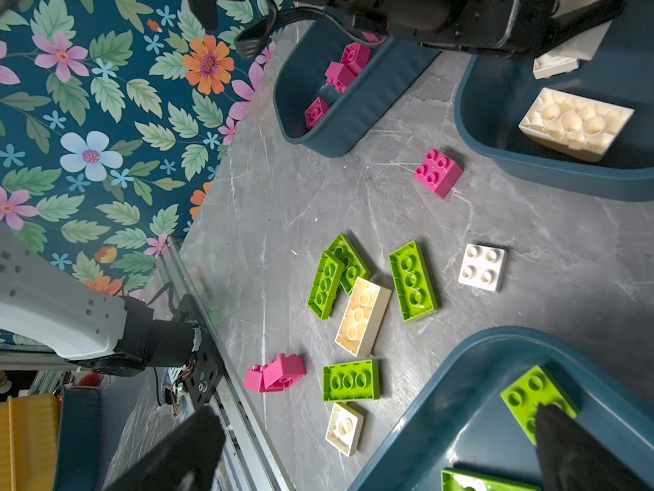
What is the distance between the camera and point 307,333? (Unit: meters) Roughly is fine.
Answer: About 0.38 meters from the camera.
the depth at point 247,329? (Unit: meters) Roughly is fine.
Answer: It's about 0.47 meters away.
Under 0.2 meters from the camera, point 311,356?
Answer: No.
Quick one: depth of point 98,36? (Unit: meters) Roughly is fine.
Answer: Somewhere near 0.60 meters.
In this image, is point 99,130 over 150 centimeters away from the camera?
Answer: No.
